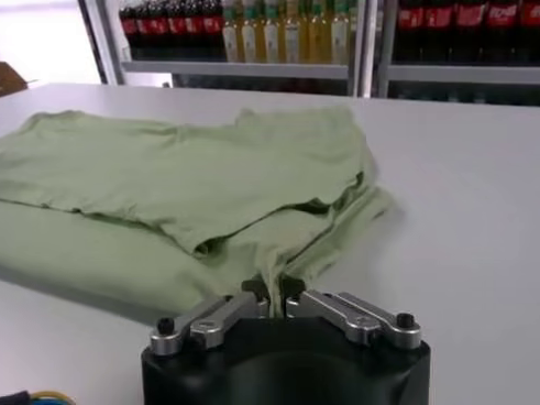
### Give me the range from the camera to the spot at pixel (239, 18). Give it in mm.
1165 mm.

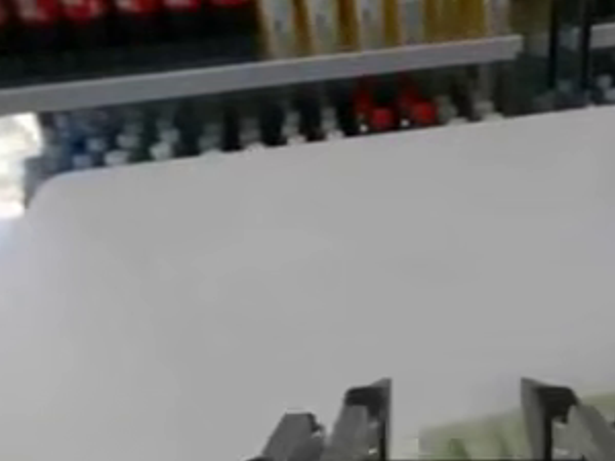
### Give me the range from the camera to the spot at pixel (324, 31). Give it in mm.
1109 mm.

